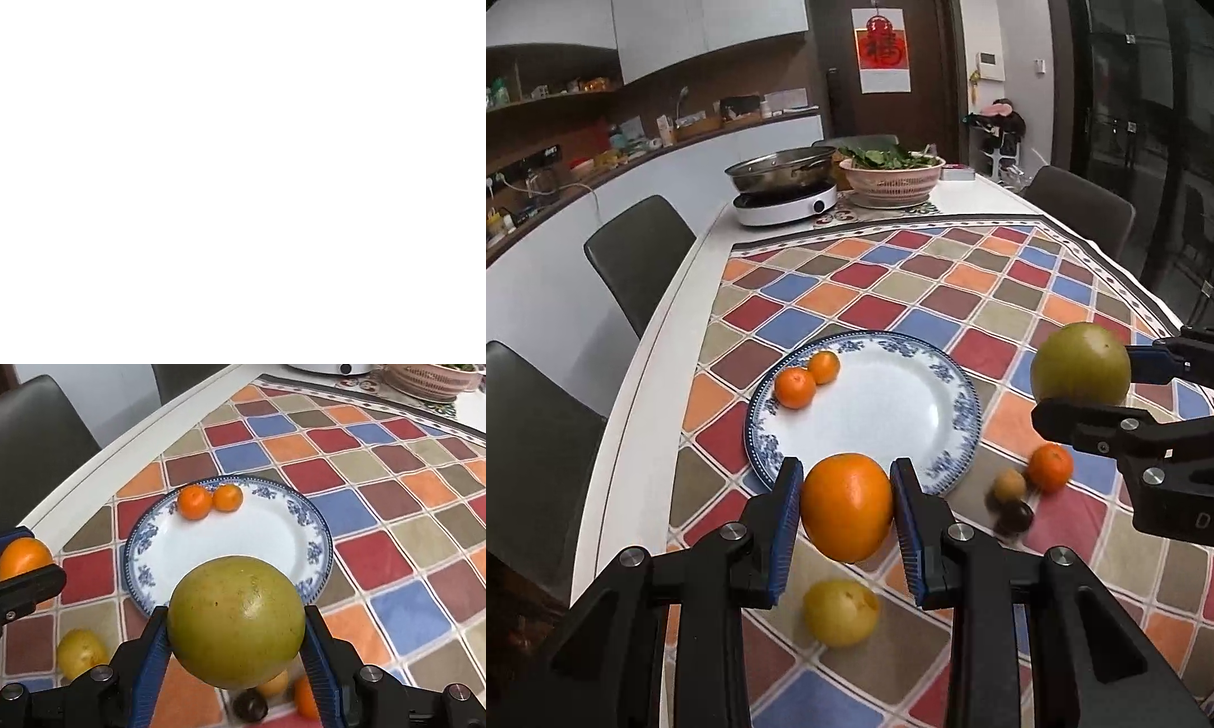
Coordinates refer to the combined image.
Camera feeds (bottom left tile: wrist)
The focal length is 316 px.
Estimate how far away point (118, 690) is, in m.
0.069
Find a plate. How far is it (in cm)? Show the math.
Pixel: (231, 546)
Edge pixels: (119, 550), (330, 534)
Span in pixels = sqrt((330 - 119)**2 + (550 - 534)**2) = 212 px
Real span ~ 22.5 cm
Distance = focal length * real span / span in pixels = 316 * 22.5 / 212 = 33.5 cm
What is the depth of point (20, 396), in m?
0.629
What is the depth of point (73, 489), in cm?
43.9
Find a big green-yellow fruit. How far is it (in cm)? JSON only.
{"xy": [236, 622], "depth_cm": 8.7}
